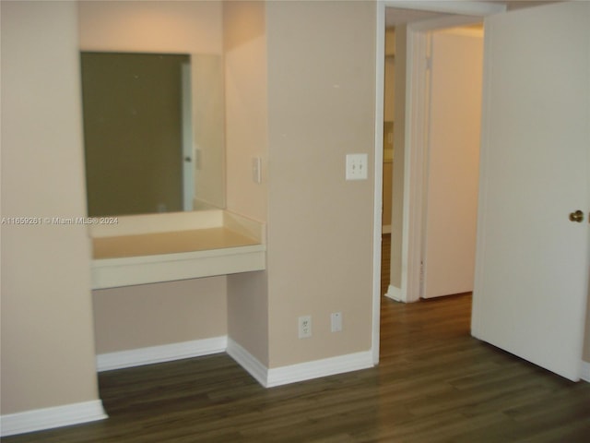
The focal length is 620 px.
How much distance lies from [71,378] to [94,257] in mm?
532

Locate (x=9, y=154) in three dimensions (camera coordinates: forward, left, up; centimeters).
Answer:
(246, 114, 27)

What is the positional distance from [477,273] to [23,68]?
2695mm

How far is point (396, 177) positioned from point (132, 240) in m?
2.18

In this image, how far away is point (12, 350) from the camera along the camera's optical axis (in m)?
2.58

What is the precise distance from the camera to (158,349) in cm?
343

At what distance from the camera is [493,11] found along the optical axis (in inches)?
143

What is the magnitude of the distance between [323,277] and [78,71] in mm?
1496

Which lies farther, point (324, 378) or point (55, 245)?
point (324, 378)

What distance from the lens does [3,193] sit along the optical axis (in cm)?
247

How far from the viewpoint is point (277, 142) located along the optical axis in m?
2.91

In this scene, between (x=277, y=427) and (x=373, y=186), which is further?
(x=373, y=186)

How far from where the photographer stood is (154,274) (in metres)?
2.81

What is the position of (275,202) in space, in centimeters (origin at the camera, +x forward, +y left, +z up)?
(296, 10, 9)

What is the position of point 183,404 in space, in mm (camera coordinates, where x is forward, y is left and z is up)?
(2941, 530, -872)

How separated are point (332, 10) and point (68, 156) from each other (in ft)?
4.59

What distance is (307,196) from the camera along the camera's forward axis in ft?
9.94

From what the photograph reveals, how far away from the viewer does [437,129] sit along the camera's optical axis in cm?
442

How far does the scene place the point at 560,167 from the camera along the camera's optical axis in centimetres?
314

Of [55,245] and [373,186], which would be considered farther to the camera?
[373,186]

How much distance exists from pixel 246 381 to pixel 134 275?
856mm
